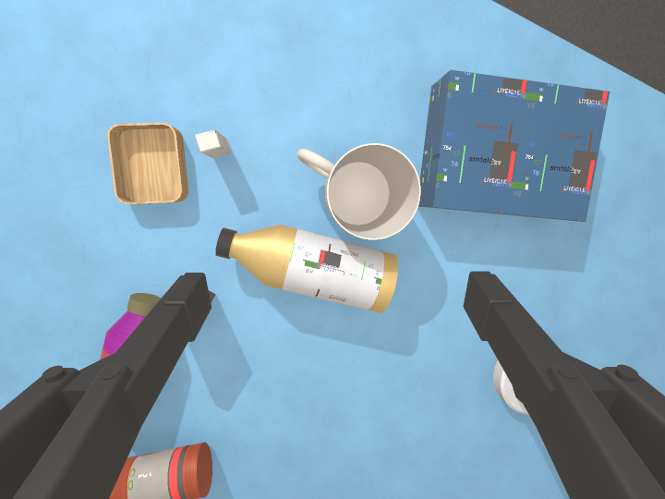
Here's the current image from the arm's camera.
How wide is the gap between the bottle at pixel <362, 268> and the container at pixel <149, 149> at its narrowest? around 5.4 cm
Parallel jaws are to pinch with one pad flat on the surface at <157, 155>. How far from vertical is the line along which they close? around 0°
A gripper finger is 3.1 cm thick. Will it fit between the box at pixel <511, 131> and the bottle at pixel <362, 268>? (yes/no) yes
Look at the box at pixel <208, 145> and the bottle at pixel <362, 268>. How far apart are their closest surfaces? around 7.3 cm
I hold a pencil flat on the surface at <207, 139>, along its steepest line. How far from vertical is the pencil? around 90°
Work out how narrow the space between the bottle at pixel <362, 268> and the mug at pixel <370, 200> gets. around 1.3 cm
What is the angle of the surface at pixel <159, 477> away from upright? around 51°
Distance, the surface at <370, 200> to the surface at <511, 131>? around 15.6 cm
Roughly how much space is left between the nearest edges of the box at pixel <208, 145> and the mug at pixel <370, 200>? around 7.1 cm
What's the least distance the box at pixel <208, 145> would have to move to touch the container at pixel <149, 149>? around 2.6 cm
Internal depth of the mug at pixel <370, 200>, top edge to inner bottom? around 8.5 cm
